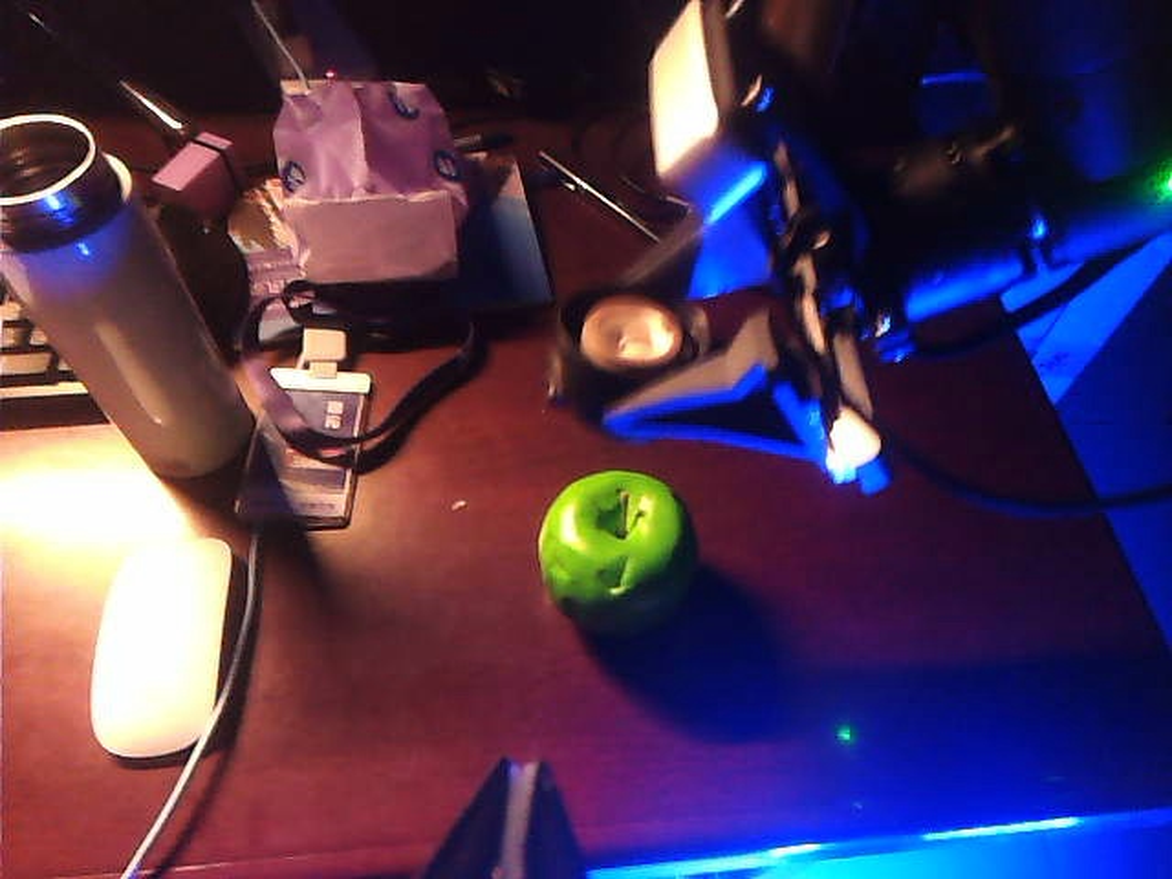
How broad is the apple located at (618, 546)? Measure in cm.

Best guess: 7.6 cm.

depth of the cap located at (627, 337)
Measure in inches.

That's 12.9 in.

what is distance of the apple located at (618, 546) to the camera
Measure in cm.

Approximately 39.5 cm.

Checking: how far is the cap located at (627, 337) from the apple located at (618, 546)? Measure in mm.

Estimated: 113 mm.

